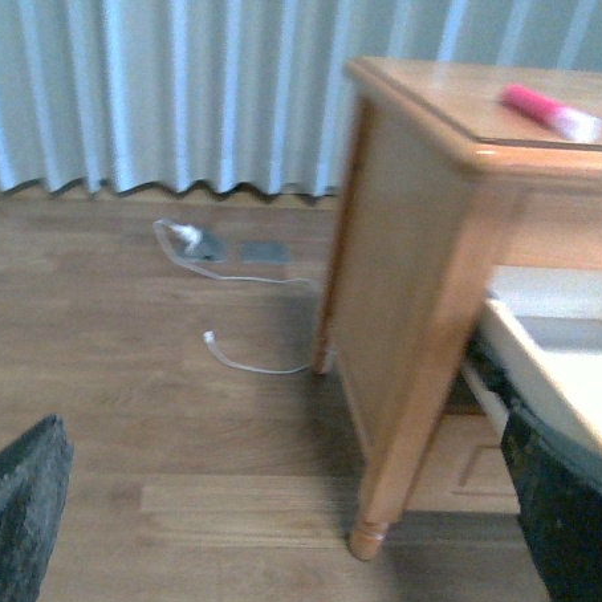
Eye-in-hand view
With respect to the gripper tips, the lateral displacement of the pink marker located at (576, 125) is 22.9 centimetres right.
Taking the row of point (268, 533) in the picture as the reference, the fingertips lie above it.
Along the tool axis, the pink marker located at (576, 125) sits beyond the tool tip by 29.8 centimetres.
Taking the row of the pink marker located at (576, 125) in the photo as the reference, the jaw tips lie below it.
